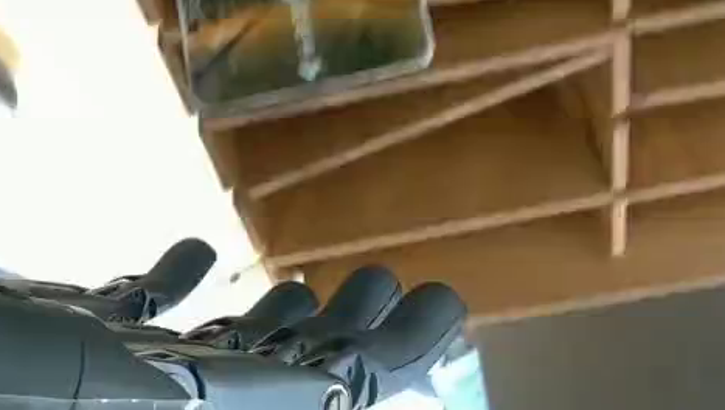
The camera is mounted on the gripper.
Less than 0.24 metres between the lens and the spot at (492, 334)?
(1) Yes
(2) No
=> 2
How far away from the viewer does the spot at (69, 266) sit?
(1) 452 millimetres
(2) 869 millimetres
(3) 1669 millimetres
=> 1
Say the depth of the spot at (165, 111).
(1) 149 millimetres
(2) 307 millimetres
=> 2
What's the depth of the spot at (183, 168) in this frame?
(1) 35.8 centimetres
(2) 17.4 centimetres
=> 1
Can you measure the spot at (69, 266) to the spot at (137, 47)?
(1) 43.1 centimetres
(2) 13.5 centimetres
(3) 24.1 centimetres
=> 3
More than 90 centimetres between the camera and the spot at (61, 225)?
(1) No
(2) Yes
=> 1
